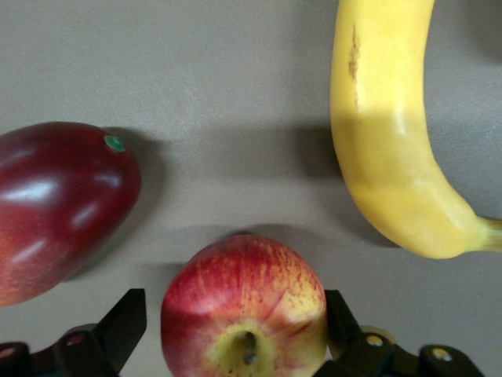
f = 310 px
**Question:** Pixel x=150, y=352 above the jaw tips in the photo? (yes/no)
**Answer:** No

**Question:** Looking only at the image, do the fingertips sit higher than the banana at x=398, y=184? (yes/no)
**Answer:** No

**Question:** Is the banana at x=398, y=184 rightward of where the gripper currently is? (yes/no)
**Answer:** Yes

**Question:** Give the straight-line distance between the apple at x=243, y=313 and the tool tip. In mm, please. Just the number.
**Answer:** 54

